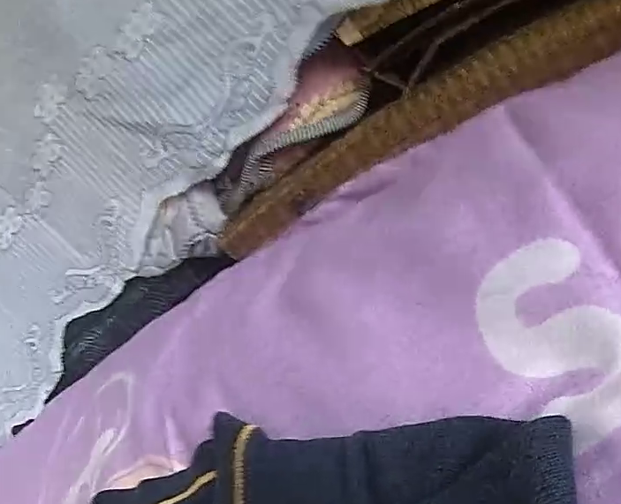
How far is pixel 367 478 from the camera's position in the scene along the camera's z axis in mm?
165

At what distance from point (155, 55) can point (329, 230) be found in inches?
9.96

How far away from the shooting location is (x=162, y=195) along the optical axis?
0.510 metres

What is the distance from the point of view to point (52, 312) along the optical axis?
607 millimetres

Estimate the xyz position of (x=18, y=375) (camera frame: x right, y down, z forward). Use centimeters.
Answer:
(-40.4, 13.1, 65.1)

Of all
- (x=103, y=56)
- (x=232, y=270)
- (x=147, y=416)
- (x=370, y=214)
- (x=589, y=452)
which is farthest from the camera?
(x=103, y=56)

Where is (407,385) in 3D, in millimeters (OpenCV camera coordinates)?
(33, 46, 180)

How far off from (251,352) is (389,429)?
105 millimetres

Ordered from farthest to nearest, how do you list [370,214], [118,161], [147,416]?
[118,161] > [147,416] > [370,214]

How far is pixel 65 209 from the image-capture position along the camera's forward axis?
539mm

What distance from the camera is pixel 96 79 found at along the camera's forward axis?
0.454 m

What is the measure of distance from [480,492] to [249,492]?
111 mm

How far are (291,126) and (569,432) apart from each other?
15.04 inches

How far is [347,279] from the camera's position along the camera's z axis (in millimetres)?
238

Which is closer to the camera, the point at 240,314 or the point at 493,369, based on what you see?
the point at 493,369

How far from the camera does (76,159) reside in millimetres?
505

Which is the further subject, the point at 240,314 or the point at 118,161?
the point at 118,161

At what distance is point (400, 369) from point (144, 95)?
37.0cm

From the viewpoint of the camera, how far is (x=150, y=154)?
48.8cm

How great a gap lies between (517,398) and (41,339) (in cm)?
62.7

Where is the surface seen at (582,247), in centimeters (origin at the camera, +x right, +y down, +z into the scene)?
(8.4, -0.4, 15.6)

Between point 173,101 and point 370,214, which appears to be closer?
point 370,214

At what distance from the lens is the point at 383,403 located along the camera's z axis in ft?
0.600
